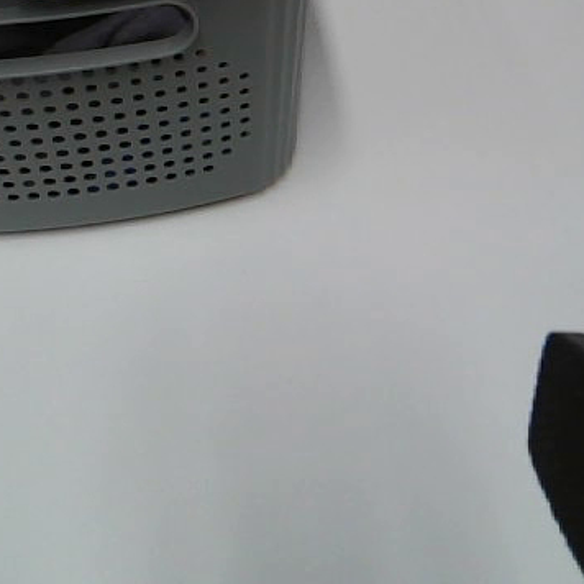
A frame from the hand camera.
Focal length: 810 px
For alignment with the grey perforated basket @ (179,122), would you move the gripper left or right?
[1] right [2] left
[2]
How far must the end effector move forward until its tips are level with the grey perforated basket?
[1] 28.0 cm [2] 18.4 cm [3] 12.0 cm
[1]
